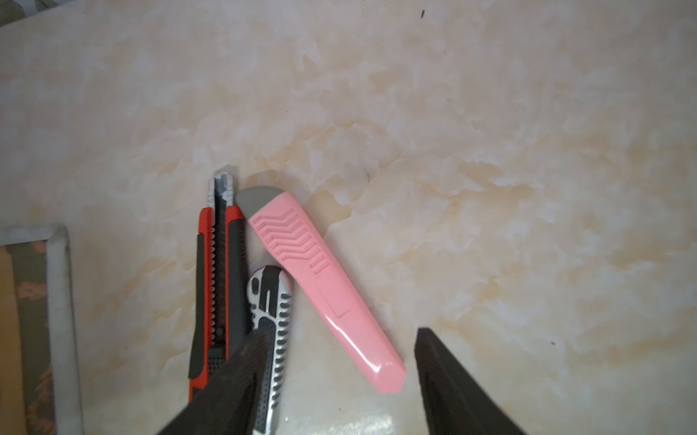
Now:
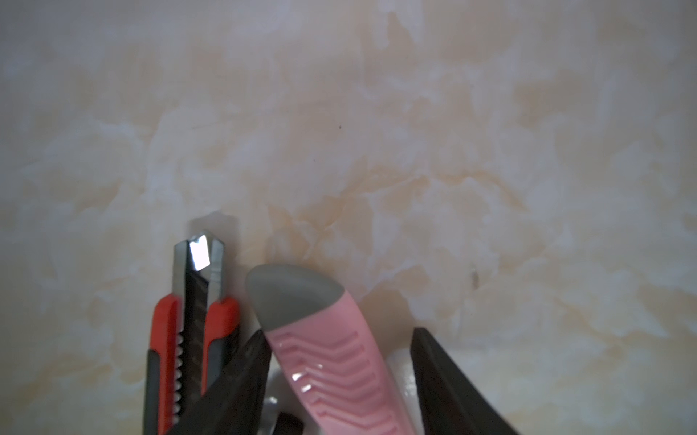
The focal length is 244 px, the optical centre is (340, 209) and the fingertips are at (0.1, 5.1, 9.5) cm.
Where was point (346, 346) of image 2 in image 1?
[289, 216]
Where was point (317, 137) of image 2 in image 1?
[275, 117]
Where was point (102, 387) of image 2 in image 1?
[171, 275]
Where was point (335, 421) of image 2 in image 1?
[291, 259]
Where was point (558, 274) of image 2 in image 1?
[412, 165]
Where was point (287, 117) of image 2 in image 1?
[260, 111]
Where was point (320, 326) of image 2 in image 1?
[273, 208]
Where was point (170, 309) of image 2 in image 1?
[207, 212]
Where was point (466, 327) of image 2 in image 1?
[368, 204]
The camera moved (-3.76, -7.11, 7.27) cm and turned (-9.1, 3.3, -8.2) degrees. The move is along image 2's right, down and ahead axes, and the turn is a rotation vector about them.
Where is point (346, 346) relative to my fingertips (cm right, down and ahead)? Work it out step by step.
Same point in image 1: (289, 216)
Lens distortion: small
Without the rotation = (289, 216) rotated by (9.1, -3.3, 8.2) degrees = (276, 168)
Parallax in y = 168 - 346 = -178 px
Pixels from centre = 168 - 209 = -41 px
Depth = (focal length * move down - pixels from centre * move ahead) / parallax = (244 * (-7.11) - (-41) * 7.27) / (-178) = (-1734.84 - (-298.07)) / (-178) = -1436.77 / (-178) = 8.1 cm
Right of the camera ~ 0.2 cm
Down from the camera ~ 4.2 cm
Offset = (right, down, depth) - fingertips = (0.2, 4.2, 8.1) - (0.1, 5.1, 9.5) = (0.1, -0.9, -1.4) cm
Between the fingers? maybe
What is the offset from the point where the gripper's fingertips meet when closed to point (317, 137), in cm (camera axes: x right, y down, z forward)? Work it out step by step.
Same point in image 1: (275, 117)
Lens distortion: small, but non-square pixels can throw off triangulation
Estimated depth ~ 9.1 cm
Right of the camera ~ -0.9 cm
Down from the camera ~ -2.5 cm
Offset = (right, down, depth) - fingertips = (-0.9, -2.5, 9.1) - (0.1, 5.1, 9.5) = (-1.0, -7.6, -0.4) cm
Between the fingers? no
